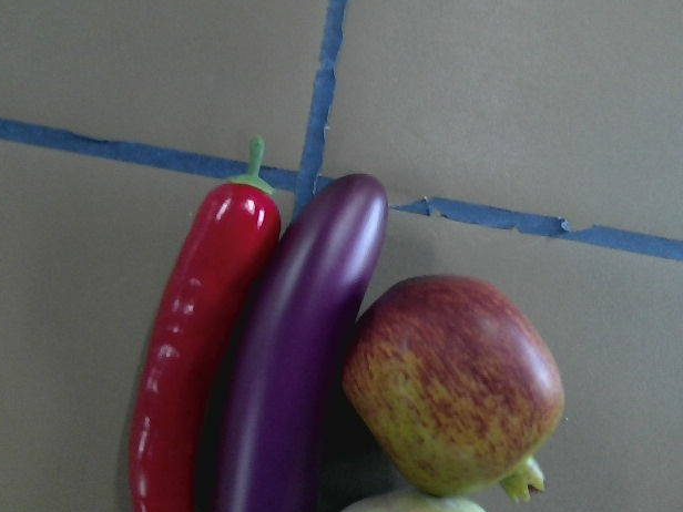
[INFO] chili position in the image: (196, 358)
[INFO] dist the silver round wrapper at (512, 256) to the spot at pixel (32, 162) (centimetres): no silver round wrapper in view
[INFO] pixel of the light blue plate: not in the image
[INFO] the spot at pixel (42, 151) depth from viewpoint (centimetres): 22.9
